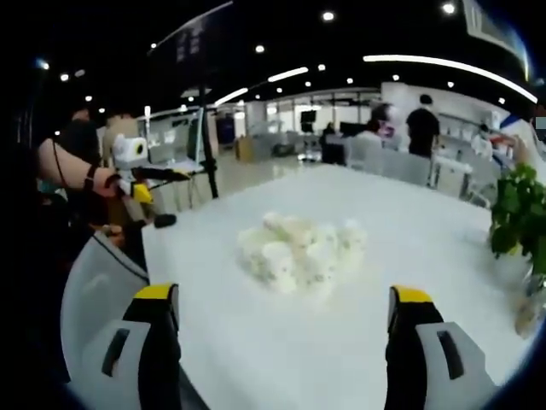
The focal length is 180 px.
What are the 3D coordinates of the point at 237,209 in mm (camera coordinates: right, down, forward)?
(-167, 4, 659)

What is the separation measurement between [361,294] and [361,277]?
0.150ft

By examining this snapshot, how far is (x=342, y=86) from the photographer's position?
4300mm

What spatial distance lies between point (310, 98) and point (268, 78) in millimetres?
1469

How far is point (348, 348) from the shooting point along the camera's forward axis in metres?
0.197

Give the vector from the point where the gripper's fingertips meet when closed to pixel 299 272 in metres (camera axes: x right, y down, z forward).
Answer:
(0.021, 0.063, 0.189)

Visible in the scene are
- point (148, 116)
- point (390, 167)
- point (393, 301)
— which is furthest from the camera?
point (148, 116)

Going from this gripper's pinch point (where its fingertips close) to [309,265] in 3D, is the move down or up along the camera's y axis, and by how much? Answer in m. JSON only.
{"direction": "down", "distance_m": 0.040}

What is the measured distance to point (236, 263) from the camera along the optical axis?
1.293 ft

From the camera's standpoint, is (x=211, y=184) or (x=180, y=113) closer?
(x=211, y=184)

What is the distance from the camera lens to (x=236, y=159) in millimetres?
5092

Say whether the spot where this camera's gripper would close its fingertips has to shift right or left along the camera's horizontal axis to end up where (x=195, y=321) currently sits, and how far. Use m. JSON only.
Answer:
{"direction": "left", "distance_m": 0.164}

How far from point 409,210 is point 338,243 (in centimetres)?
43.2

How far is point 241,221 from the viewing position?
57.4 cm

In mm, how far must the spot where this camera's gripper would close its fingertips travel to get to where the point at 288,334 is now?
176

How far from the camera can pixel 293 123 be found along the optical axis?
16.773 ft

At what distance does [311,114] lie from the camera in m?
4.309

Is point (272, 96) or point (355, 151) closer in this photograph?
point (355, 151)

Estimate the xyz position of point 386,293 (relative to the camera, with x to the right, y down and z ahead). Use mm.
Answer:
(202, 164, 280)

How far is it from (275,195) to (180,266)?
1.622 ft

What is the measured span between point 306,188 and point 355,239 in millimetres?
509

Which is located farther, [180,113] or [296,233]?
[180,113]

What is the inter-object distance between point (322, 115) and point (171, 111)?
14.952 feet

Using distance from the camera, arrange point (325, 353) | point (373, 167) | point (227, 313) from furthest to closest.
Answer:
point (373, 167), point (227, 313), point (325, 353)

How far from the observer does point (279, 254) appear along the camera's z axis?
0.296 meters

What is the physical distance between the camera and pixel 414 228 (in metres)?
0.464

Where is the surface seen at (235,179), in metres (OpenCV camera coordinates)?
(-1.004, -0.620, 3.783)
